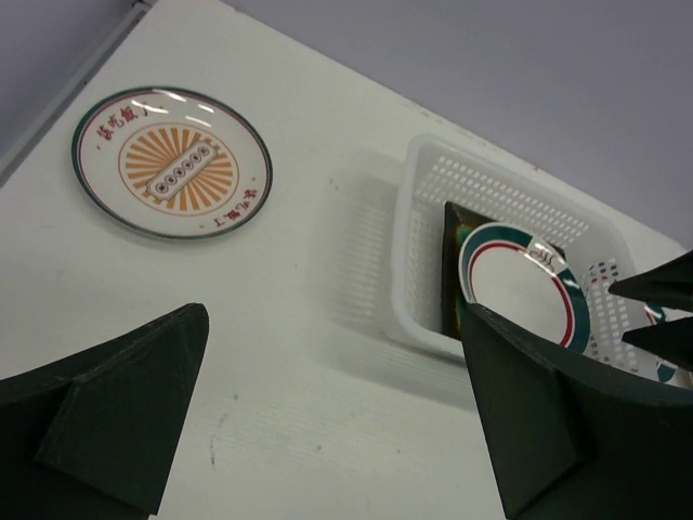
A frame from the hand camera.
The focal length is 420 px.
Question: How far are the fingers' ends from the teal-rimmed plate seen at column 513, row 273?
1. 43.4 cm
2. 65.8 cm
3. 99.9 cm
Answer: 1. 43.4 cm

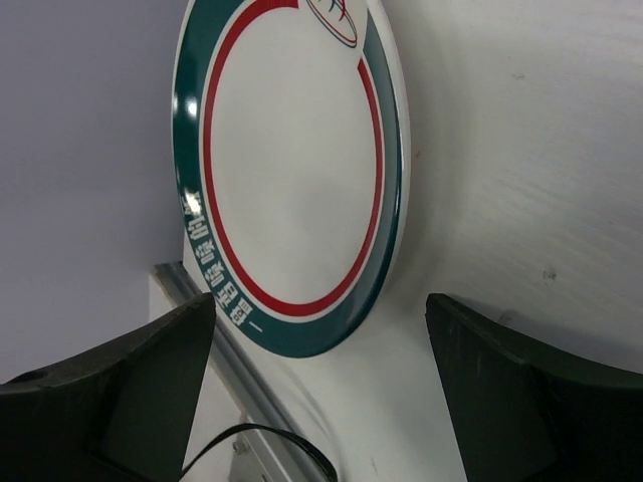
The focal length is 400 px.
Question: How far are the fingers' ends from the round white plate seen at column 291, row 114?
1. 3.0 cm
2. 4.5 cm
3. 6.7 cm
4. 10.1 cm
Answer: 4. 10.1 cm

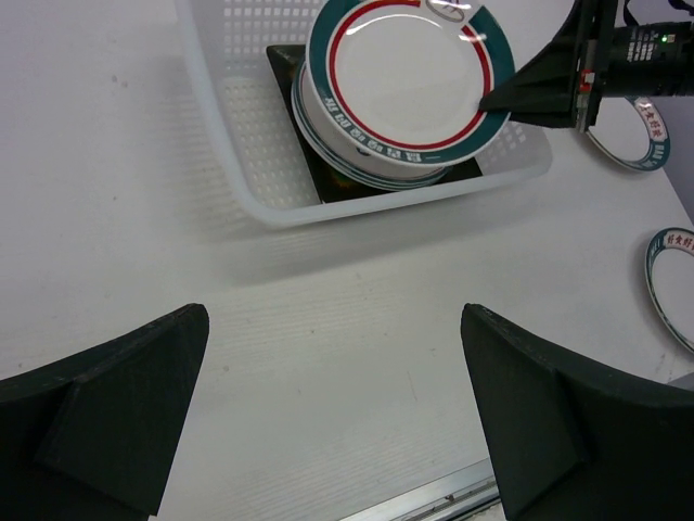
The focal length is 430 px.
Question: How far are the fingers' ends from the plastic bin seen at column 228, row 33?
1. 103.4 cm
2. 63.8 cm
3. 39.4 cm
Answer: 3. 39.4 cm

